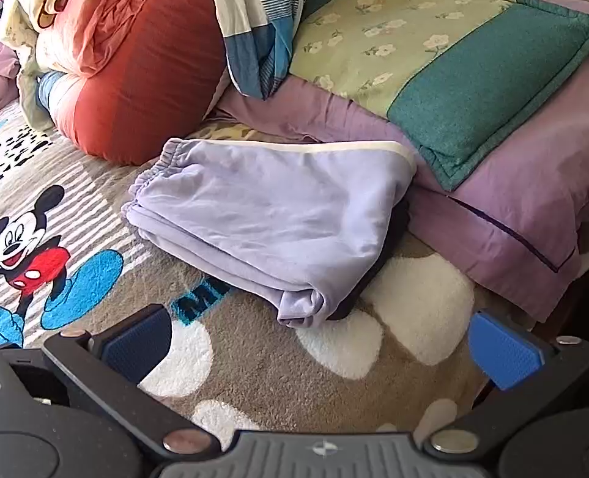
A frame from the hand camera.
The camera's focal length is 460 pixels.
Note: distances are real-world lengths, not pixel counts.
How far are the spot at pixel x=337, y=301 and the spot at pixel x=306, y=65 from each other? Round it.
35 centimetres
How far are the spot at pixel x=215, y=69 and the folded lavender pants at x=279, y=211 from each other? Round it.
30 centimetres
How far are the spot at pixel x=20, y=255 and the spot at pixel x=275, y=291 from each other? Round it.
39 centimetres
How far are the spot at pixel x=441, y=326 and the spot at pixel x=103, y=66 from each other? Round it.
54 centimetres
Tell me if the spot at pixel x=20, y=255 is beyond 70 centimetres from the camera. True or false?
false
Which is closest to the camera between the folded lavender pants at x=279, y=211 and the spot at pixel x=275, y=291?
the spot at pixel x=275, y=291
